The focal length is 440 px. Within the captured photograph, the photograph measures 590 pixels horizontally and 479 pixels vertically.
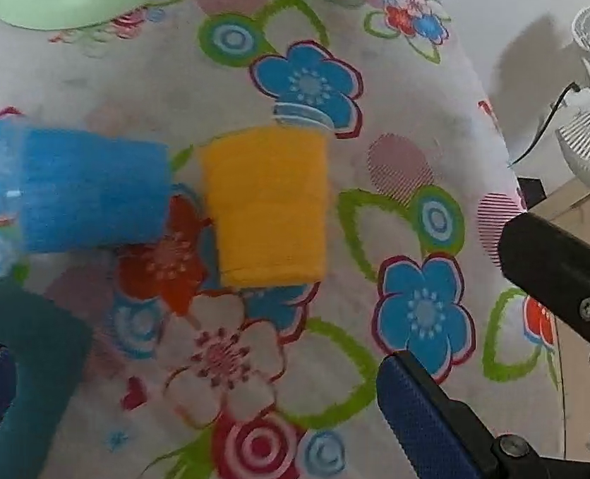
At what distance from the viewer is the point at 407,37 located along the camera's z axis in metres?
0.355

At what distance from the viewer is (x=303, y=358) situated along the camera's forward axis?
0.777 ft

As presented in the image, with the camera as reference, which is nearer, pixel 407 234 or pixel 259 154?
pixel 259 154

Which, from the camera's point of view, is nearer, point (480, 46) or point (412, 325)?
point (412, 325)

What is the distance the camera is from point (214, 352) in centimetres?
22.3

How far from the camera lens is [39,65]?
25.0 cm

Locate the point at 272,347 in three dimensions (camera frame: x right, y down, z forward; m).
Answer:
(-0.011, 0.059, 0.234)

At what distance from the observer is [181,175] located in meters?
0.252

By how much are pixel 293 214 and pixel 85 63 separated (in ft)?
0.623

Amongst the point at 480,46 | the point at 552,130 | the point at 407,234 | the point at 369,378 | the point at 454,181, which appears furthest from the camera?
the point at 480,46

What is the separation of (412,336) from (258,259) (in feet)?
0.399

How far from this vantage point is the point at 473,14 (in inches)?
21.78

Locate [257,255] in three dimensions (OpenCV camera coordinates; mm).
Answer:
(-17, 7, 198)

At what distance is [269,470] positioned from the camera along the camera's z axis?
0.695ft

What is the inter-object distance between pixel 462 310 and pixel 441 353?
0.113ft

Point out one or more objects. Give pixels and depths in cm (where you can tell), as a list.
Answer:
- blue cup (87, 189): 17.7 cm
- floral tablecloth (261, 436): 21.7 cm
- yellow cup (263, 206): 19.9 cm
- teal cup (17, 387)

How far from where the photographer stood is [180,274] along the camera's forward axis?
0.233 meters

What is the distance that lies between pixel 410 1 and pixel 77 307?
1.316 ft
